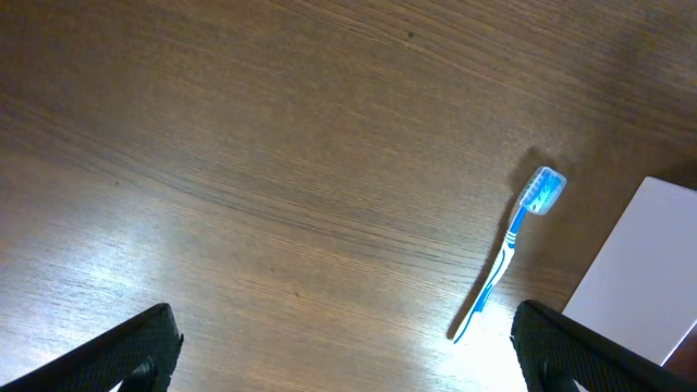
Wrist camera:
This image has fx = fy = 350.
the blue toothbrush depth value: 28 cm
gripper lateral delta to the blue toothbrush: right: 15 cm
